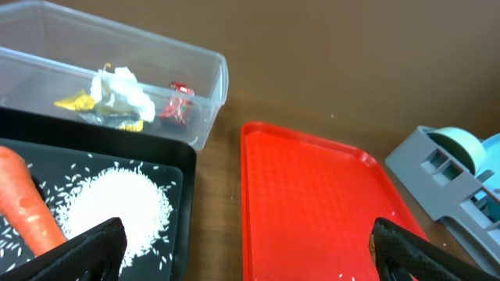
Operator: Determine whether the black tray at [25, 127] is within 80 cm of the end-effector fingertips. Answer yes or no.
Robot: Yes
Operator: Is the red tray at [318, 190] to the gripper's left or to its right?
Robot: Right for the red tray at [318, 190].
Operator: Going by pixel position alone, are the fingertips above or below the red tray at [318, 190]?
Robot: In the image, the fingertips are below the red tray at [318, 190].
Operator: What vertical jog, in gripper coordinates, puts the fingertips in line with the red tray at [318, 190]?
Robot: You'd move 18.1 cm down.
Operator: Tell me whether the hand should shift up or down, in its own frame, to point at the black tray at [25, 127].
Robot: The gripper should go down.
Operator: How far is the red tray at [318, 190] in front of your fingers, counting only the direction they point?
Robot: 26.5 cm.
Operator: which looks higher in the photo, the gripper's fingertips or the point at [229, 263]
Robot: The gripper's fingertips are higher in the photo.
